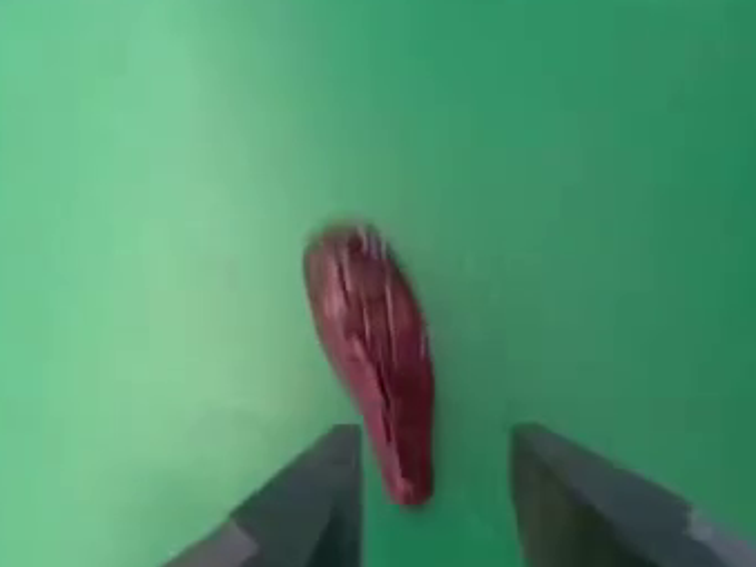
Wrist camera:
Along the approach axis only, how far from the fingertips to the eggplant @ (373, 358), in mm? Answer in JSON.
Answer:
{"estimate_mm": 44}
